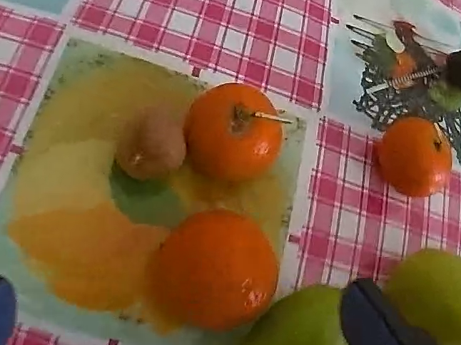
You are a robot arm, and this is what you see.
> the small brown fruit seen at (150,150) how wide
In inches, please. Tell me briefly.
About 1.0 inches.
> camera to the small brown fruit seen at (150,150) distance pls
In inches, please. Tell me briefly.
Approximately 6.1 inches.
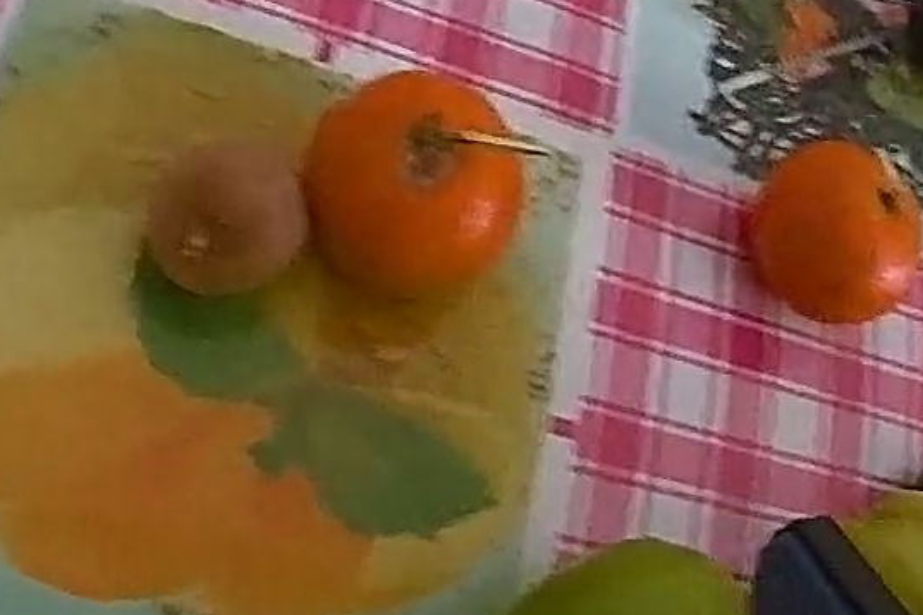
> camera to the small brown fruit seen at (224,217) distance pls
In inches, please. Tell me briefly.
Approximately 6.4 inches.
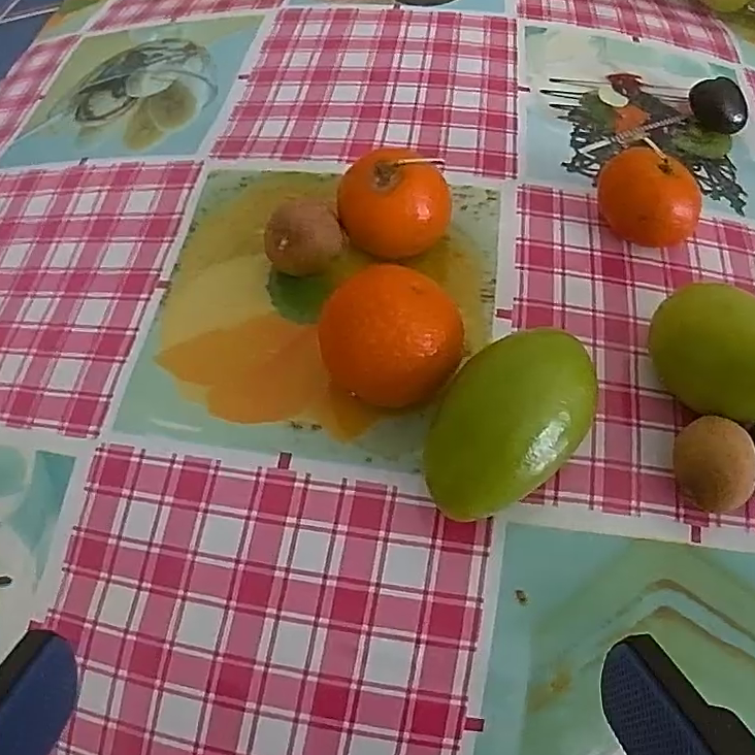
> camera to the small brown fruit seen at (302,232) distance pls
In inches, please. Tell me briefly.
Approximately 7.6 inches.
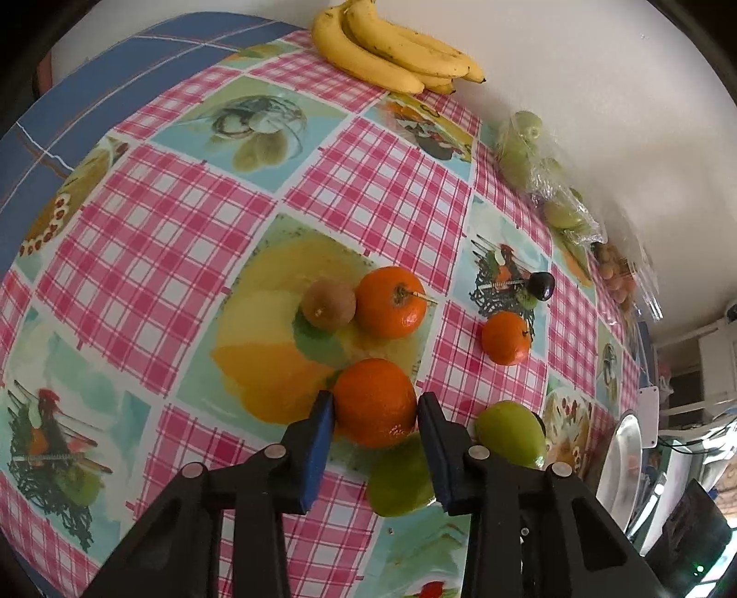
> camera to the small brown fruit seen at (328,301) distance pls
In inches, please. Tell me briefly.
Approximately 5.0 inches.
